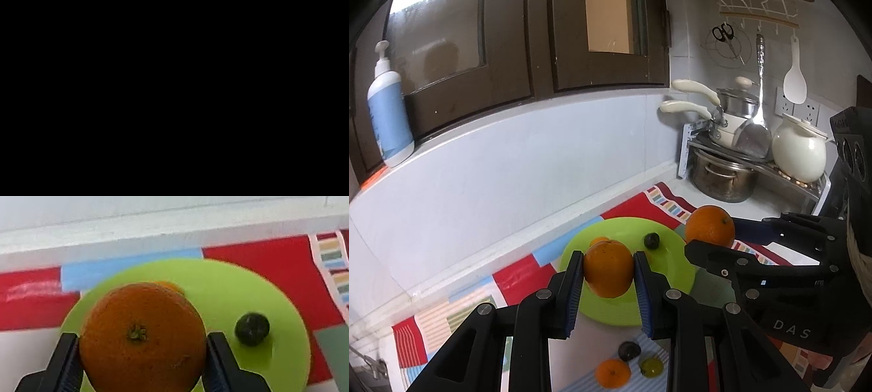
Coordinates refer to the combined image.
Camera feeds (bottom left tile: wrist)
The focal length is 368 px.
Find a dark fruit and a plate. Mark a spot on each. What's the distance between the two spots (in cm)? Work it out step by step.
Dark fruit: pixel (253, 329), depth ≈ 29.3 cm
Plate: pixel (280, 311), depth ≈ 31.4 cm
Gap across the image ≈ 3.4 cm
Depth gap = 31.4 - 29.3 = 2.1 cm
Total distance = √(gap across the image² + depth gap²) = √(3.4² + 2.1²) = 4.0 cm
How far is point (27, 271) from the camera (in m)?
0.403
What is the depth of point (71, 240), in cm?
39.5
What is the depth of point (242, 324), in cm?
30.0
